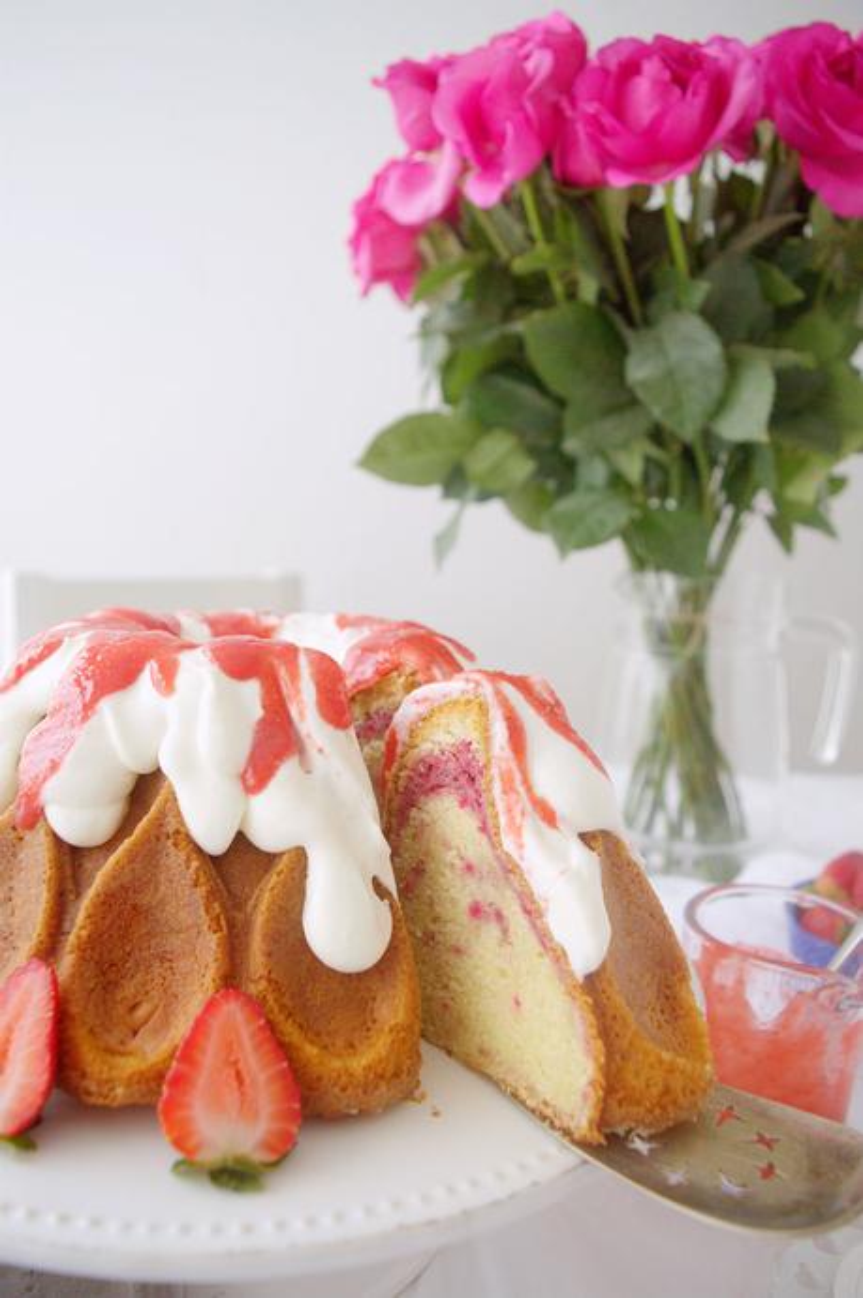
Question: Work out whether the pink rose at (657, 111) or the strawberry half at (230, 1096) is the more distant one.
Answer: I think the pink rose.

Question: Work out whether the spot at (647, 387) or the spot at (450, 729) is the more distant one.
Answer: I think the spot at (647, 387).

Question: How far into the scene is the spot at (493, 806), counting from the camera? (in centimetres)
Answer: 45 cm, roughly.

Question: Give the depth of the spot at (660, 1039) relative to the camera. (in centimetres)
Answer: It's roughly 44 cm from the lens.

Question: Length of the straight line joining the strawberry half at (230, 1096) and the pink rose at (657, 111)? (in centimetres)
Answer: The distance is about 31 cm.

